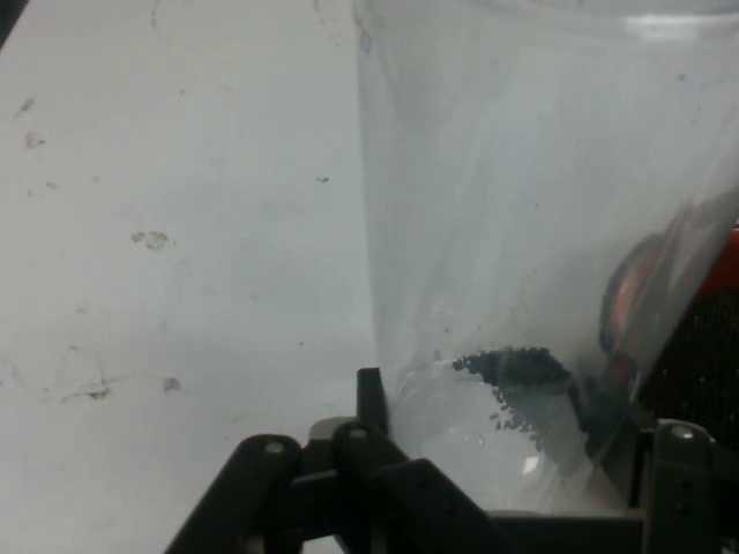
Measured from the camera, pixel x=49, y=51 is 50.1 centimeters away.
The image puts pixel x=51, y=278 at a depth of 38.5 centimeters.
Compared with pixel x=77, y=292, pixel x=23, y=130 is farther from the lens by 7.5 centimeters.
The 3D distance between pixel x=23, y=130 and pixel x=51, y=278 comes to 12.7 centimeters.
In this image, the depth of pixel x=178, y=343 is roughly 35.8 centimeters.
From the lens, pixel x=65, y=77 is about 48.3 centimeters away.
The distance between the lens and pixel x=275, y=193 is 41.5 centimeters.
